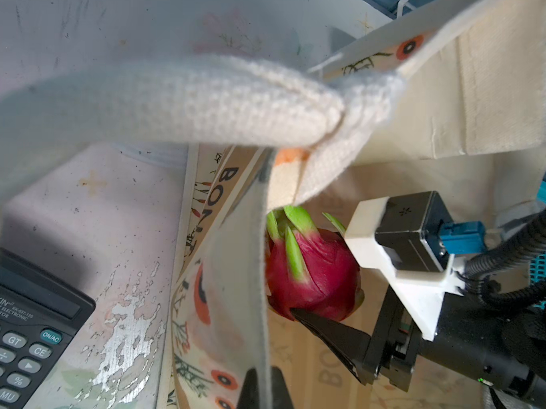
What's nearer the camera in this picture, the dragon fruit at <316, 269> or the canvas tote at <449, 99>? canvas tote
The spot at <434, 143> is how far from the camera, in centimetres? 17.1
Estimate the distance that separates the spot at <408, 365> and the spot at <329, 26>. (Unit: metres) 0.437
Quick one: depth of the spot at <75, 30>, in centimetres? 27.0
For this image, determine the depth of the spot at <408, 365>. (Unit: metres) 0.165
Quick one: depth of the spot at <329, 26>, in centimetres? 42.9
